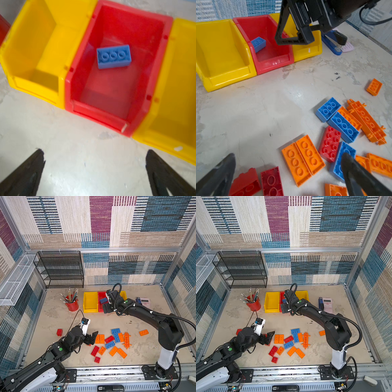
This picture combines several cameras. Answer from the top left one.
how much left or right till im lined up with the red container near <111, 92>
a. right 3.6 cm
b. left 3.6 cm
Answer: a
Compute the depth of the red container near <111, 92> in camera coordinates.
a. 22.5 cm
b. 10.8 cm
Answer: a
